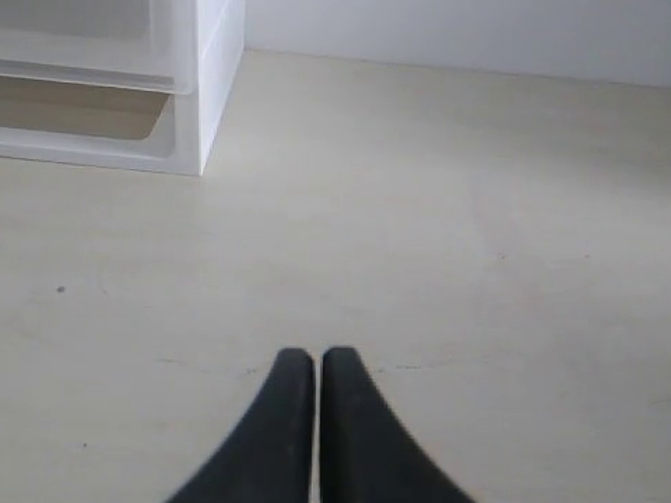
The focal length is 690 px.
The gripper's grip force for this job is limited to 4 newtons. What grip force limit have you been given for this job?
My grip force limit for this job is 4 newtons.
Give me the range from the camera to the point located at (24, 10). [centimeters]
41.5 cm
How far is the spot at (413, 320) from me, looking through this camera? [centimeters]
38.1 cm
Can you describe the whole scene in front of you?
I see a pale, mostly empty surface with a few dark specks and faint marks on it. Part of a white plastic unit stands at the upper left, and there is a plain light-coloured background along the top. Two dark gripper fingers reach in from the bottom edge.
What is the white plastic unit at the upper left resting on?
It is resting on the pale, flat surface.
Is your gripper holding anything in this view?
No, there is nothing between the two dark fingers.
